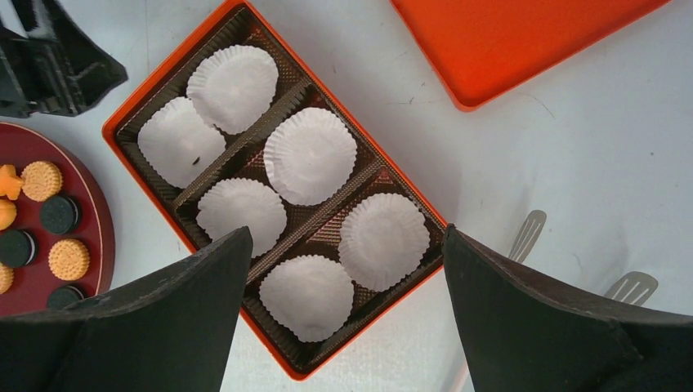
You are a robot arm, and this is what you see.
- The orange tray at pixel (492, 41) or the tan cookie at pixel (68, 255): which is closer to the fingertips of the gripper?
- the orange tray
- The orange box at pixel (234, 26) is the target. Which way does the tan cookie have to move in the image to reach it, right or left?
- right
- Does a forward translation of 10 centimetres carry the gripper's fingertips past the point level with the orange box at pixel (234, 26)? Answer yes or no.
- no
